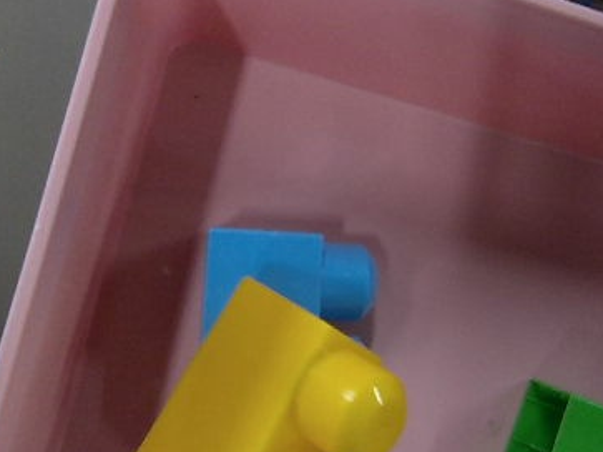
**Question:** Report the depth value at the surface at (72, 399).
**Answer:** 27.2 cm

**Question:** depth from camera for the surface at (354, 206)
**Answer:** 29.1 cm

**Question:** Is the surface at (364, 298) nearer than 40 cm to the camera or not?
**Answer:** Yes

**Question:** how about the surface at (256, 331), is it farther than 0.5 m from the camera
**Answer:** No

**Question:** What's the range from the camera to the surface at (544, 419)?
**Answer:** 29.1 cm

